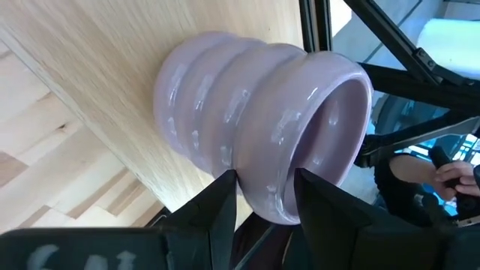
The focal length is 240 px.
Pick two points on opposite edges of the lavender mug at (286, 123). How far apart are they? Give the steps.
True size ≈ 12.4 cm
Edges: (183, 43), (347, 170)
Apparent size = √((347 - 183)² + (170 - 43)²) = 207 px
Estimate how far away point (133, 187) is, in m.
0.34
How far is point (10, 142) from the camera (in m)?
0.23
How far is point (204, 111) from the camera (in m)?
0.12
